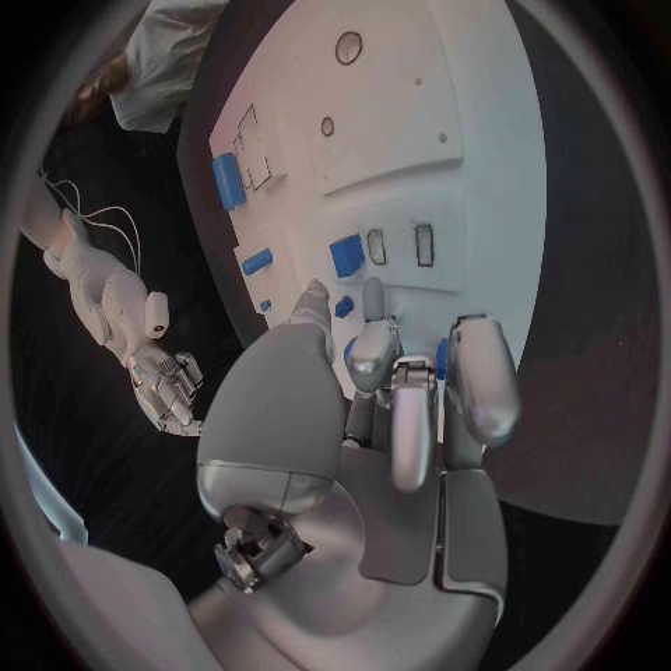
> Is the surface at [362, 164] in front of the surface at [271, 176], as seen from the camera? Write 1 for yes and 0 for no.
1
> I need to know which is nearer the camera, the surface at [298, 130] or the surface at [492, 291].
the surface at [492, 291]
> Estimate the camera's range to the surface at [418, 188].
about 10.3 cm
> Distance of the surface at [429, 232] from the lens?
about 10.8 cm
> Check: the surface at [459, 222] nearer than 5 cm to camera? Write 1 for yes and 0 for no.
0
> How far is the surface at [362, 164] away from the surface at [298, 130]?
about 7.5 cm
